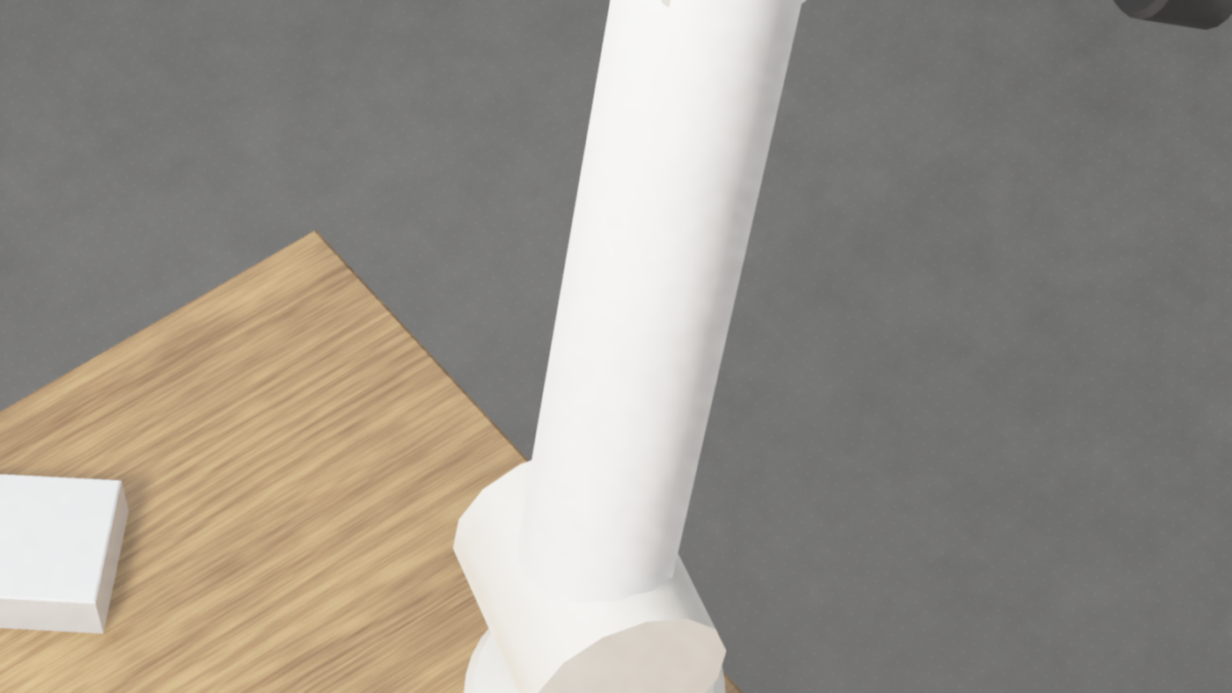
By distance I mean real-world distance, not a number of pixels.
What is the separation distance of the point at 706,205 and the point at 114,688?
1.370 feet

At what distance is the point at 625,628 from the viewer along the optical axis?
51.39 inches

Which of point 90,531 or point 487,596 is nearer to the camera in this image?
point 487,596

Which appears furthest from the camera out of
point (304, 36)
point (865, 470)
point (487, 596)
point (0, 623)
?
point (304, 36)

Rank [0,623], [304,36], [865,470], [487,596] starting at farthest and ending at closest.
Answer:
[304,36] > [865,470] > [0,623] > [487,596]

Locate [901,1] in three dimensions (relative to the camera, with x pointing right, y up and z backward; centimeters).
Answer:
(20.7, 25.1, -261.4)

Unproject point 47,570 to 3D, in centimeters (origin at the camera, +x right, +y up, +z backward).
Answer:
(-23.1, -9.1, -146.1)

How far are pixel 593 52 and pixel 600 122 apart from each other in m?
1.445

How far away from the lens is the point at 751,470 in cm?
236.1

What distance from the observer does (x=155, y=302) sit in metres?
2.465

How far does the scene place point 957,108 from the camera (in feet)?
8.362

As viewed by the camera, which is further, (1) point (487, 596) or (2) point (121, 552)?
(2) point (121, 552)

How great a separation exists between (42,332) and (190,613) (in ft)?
3.309

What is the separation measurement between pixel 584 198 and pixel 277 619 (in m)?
0.352

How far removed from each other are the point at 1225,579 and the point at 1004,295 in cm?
26.6

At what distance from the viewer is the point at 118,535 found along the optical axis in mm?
1488

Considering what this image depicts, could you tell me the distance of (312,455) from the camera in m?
1.521

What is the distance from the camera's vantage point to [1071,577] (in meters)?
2.300

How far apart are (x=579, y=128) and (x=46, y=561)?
1.131 meters

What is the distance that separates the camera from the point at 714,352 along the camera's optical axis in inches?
48.34

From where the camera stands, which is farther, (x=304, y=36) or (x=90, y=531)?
(x=304, y=36)

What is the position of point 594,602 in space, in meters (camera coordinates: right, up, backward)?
(-0.008, -0.094, -1.313)

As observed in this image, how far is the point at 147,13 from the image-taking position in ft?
8.637
